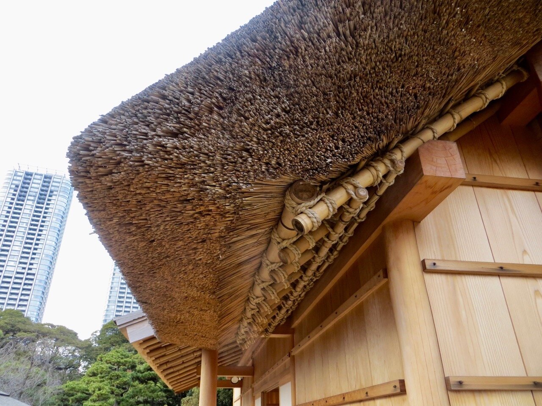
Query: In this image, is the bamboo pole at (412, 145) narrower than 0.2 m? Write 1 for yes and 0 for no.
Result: 1
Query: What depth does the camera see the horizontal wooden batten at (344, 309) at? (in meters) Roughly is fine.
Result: about 3.2 m
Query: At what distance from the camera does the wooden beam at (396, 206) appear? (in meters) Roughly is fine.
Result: about 2.5 m
